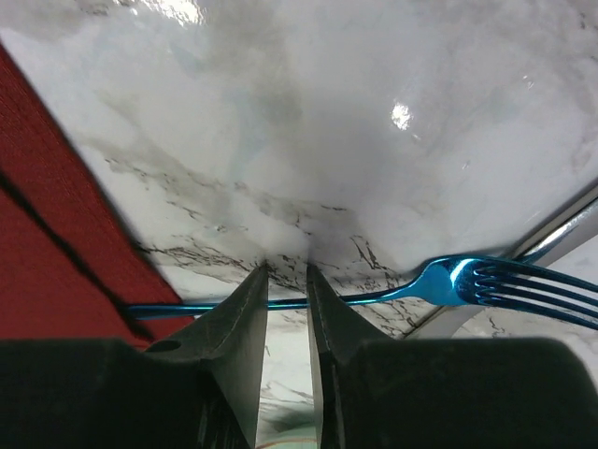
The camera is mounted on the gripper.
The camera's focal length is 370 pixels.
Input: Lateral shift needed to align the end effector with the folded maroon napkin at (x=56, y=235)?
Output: Left 9.1 cm
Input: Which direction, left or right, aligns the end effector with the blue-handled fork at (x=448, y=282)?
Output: Right
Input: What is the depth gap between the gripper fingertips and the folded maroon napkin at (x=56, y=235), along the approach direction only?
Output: ~1.0 cm
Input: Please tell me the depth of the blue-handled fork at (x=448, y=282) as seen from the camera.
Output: ~14.1 cm
